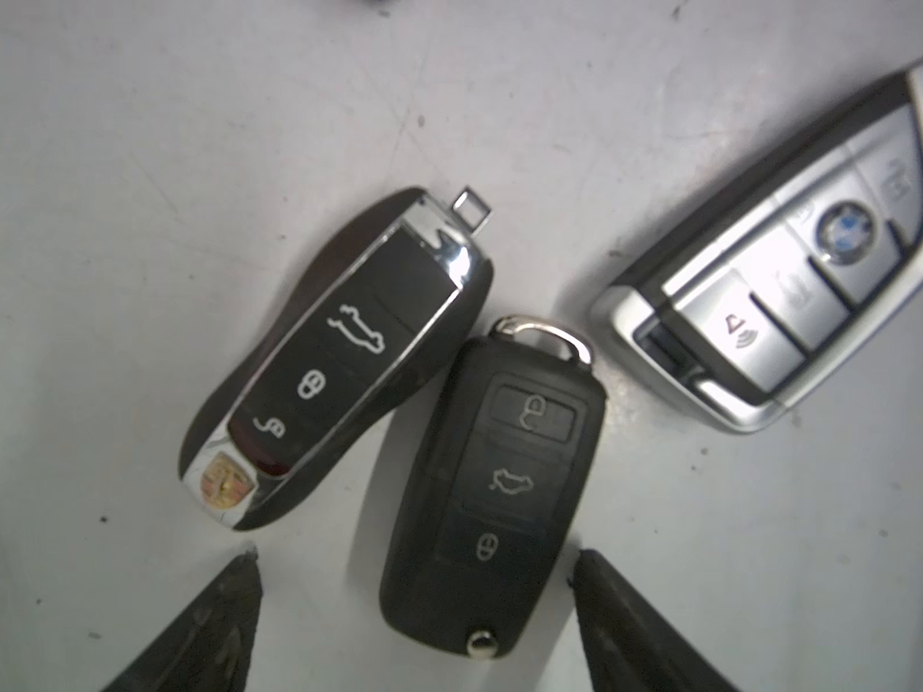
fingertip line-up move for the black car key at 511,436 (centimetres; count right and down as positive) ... [+2.0, -4.0]
